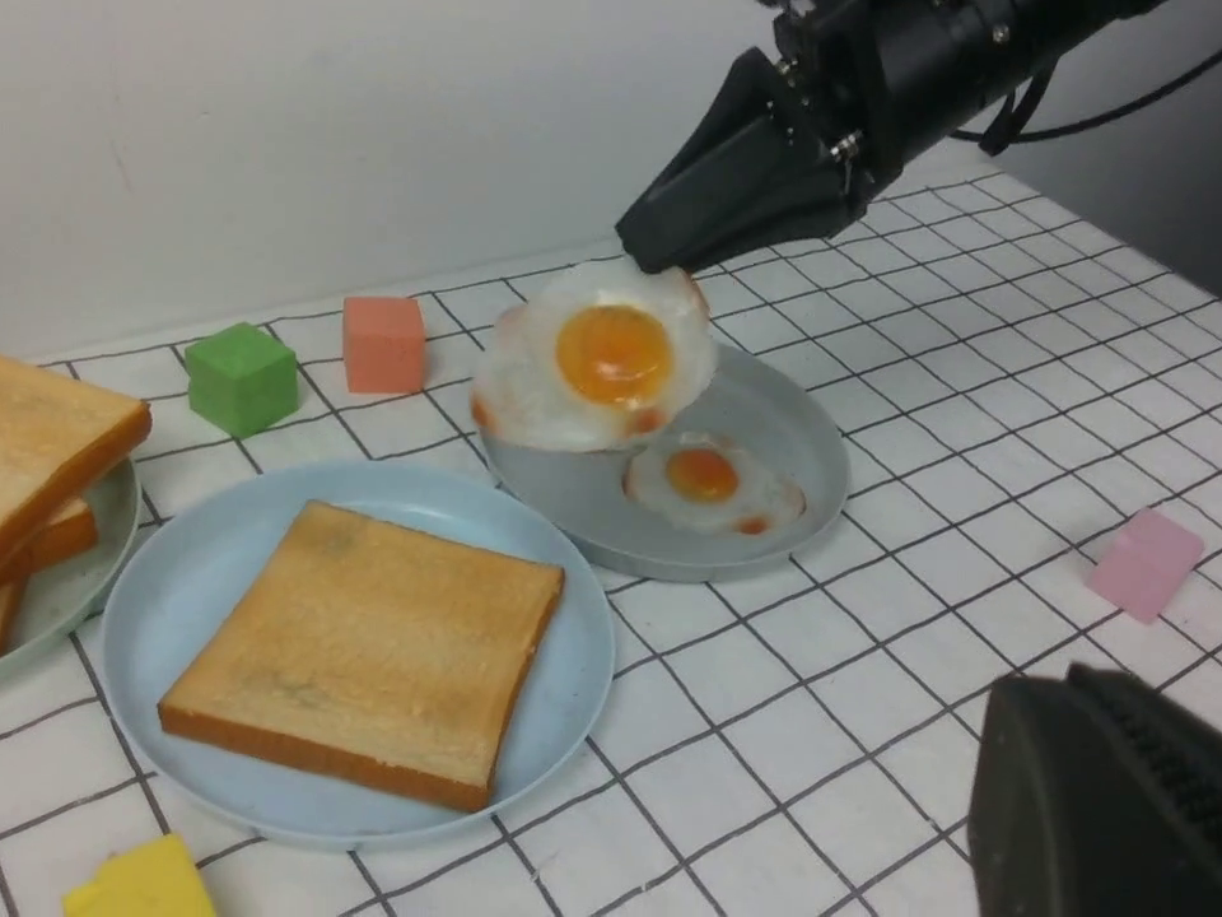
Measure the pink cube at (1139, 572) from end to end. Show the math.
Real size ≈ 4.7 cm
Opposite edges: (1118, 606), (1173, 522)
Size in the image = √((1173 - 1118)² + (606 - 522)²) = 100 px
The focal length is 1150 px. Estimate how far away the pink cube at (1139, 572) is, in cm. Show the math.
Distance = focal length × real size / size in the image = 1150 × 4.7 / 100 = 54.0 cm
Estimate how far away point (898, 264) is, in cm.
79.7
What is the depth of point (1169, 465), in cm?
65.4
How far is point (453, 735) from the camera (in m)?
0.399
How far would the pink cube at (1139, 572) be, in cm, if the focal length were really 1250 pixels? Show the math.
Distance = focal length × real size / size in the image = 1250 × 4.7 / 100 = 58.8 cm
